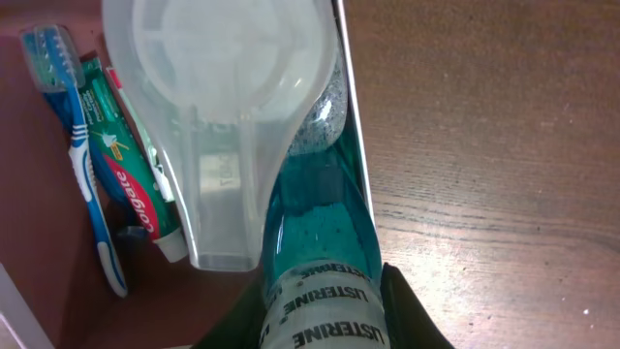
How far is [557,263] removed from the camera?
0.253 m

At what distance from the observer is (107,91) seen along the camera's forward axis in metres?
0.198

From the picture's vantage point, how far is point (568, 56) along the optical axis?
0.202m

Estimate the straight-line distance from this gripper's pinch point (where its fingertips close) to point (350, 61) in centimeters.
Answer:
15.3

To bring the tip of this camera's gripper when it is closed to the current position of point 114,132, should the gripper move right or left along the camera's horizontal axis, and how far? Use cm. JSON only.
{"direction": "left", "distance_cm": 12.6}

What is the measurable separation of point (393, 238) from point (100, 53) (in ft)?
0.785

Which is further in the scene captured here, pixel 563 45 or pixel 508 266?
pixel 508 266

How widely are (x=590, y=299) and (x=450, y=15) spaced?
0.264 metres

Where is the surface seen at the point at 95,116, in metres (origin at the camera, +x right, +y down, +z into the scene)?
(-0.136, -0.036, 0.201)

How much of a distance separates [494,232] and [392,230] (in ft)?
0.263

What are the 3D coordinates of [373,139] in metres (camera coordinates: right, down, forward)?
(0.046, -0.024, 0.220)

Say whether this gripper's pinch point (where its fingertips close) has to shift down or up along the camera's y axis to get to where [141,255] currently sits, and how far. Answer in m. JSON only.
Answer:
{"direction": "down", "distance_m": 0.030}

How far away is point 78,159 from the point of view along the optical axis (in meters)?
0.205

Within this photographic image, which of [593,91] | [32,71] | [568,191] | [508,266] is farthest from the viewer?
[508,266]

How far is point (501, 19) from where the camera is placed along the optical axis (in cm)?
19.5

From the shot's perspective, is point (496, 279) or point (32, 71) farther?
point (496, 279)

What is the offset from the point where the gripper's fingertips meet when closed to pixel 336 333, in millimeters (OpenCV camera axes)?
(6, -2, -31)

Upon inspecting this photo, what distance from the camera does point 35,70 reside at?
18.7 cm

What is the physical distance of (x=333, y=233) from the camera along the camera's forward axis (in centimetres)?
8.9

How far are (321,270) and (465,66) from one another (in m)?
0.186

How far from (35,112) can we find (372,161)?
218 mm

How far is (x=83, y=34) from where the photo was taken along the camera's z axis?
0.623ft

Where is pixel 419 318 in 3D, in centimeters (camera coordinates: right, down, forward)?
(2.3, 2.9, 6.3)

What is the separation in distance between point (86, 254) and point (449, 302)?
0.290 m

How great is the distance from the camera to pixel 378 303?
0.072 meters

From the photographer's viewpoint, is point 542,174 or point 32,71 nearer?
point 32,71

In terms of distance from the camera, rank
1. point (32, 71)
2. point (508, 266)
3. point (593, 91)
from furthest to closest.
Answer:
point (508, 266)
point (593, 91)
point (32, 71)
